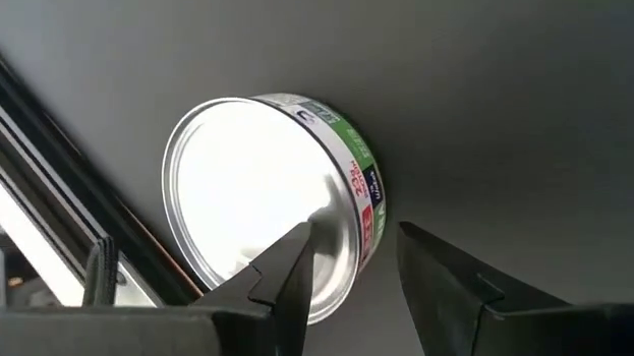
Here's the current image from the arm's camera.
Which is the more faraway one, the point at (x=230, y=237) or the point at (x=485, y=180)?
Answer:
the point at (x=230, y=237)
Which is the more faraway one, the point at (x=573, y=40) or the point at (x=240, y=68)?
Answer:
the point at (x=240, y=68)
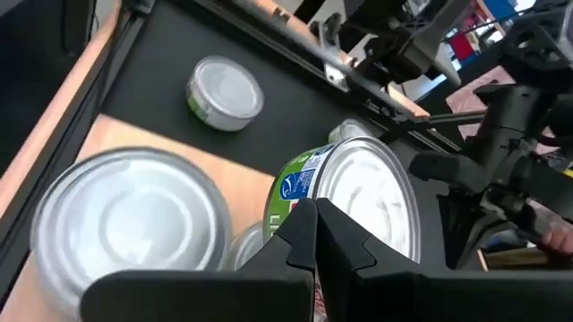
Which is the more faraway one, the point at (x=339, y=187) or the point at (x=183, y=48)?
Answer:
the point at (x=183, y=48)
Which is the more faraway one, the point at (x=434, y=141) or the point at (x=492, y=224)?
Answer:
the point at (x=434, y=141)
